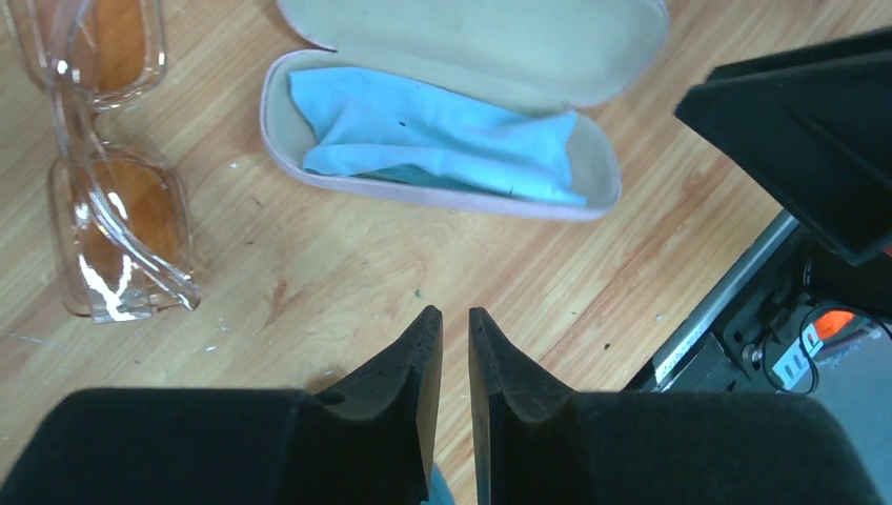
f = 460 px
1. fingertips to the case at (536,57) under 26 cm?
Yes.
2. How far to the side of the end effector does the light-blue cloth at (404,132) lie? (Unit: centimeters)
Left 2.2 cm.
3. Approach-axis distance from fingertips to the light-blue cloth at (404,132), please. (Unit: centimeters)
8.2 cm.
